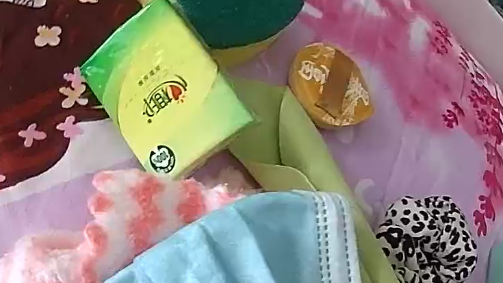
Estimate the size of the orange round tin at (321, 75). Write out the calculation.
Actual size: about 4.9 cm
Edges: (303, 48), (356, 124)
Apparent size = sqrt((356 - 303)^2 + (124 - 48)^2) = 93 px
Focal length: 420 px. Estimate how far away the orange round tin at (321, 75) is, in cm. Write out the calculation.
Depth = focal length * actual size / apparent size = 420 * 4.9 / 93 = 22.1 cm
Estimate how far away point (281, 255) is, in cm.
11.9
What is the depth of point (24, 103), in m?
0.16
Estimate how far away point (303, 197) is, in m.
0.12
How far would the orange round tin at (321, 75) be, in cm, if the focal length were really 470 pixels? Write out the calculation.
Depth = focal length * actual size / apparent size = 470 * 4.9 / 93 = 24.8 cm
